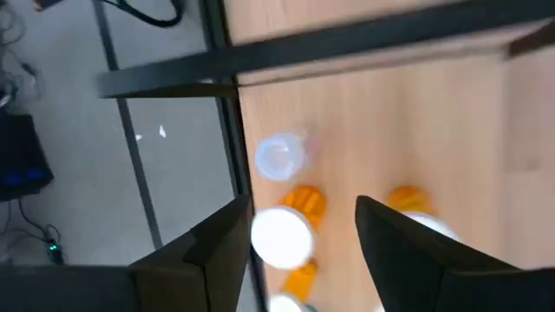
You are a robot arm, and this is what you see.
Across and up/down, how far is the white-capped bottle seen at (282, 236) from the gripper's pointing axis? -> Left: 0.3 in and down: 2.2 in
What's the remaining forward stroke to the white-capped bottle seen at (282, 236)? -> Approximately 2.4 in
